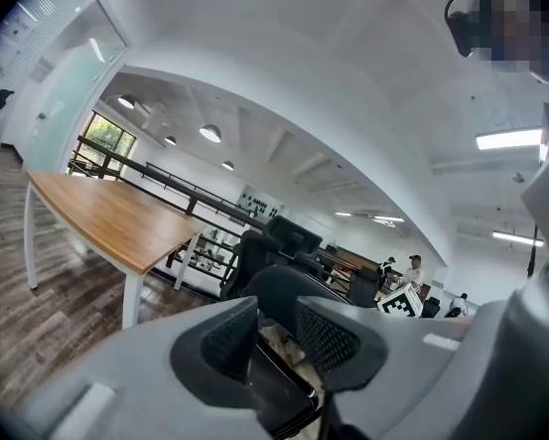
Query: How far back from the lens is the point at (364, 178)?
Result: 184 cm.
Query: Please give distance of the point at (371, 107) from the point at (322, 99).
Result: 88 cm.
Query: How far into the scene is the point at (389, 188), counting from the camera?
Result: 190 cm.
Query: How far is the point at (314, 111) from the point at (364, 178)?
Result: 110 cm.
